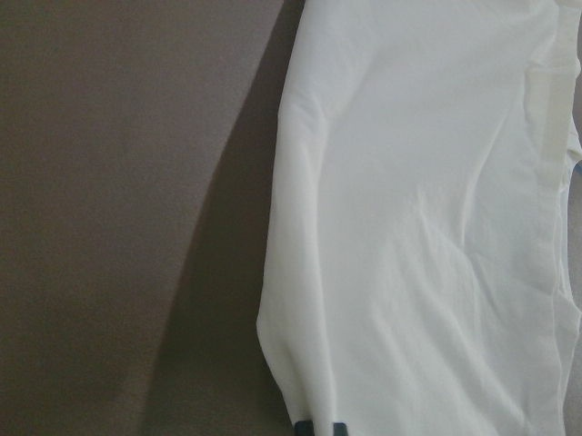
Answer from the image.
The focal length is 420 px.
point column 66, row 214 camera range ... 14.9 cm
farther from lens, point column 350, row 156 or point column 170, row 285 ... Point column 350, row 156
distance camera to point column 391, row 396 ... 22.4 cm
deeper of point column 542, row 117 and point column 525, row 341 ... Point column 542, row 117
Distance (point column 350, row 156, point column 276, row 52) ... 6.7 cm
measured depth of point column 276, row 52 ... 21.7 cm
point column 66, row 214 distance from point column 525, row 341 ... 31.0 cm
